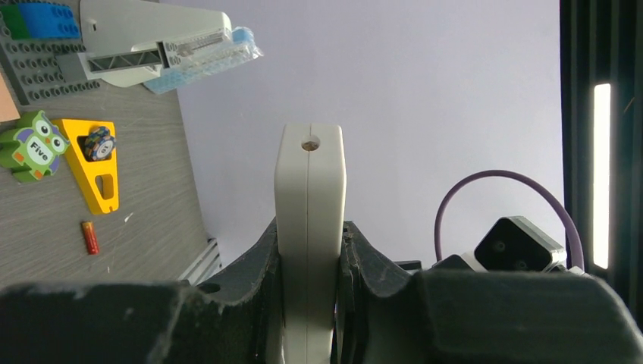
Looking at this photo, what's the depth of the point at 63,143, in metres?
0.375 m.

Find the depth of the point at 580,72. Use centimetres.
216.4 cm.

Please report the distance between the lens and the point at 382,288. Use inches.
2.8 in.

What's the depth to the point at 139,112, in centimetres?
58.2 cm.

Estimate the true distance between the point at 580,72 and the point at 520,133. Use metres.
1.922 m.

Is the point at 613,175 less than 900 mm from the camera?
No.

